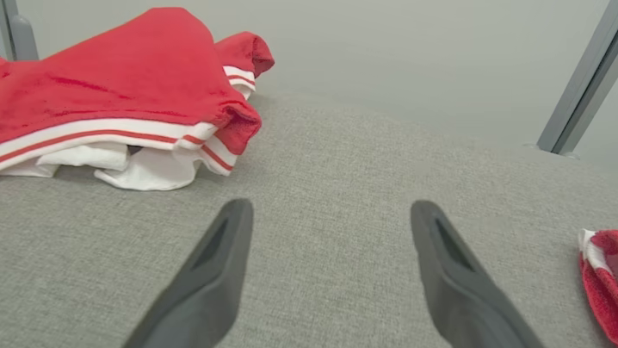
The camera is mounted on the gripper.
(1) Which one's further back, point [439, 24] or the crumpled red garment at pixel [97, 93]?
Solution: point [439, 24]
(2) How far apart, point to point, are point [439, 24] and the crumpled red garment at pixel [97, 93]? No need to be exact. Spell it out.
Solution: fifty-two centimetres
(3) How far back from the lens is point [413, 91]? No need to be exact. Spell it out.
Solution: seventy centimetres
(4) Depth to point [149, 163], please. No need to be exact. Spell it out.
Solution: twenty-seven centimetres
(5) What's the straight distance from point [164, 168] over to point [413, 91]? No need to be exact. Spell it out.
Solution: fifty-two centimetres
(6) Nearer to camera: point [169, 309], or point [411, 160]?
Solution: point [169, 309]
